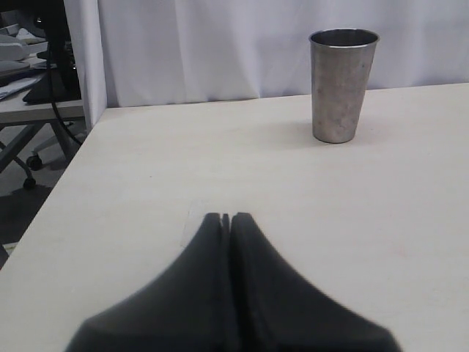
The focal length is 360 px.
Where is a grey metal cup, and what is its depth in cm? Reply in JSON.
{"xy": [342, 53], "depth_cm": 44.2}
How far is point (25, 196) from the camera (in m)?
1.889
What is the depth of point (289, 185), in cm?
45.2
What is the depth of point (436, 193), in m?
0.420
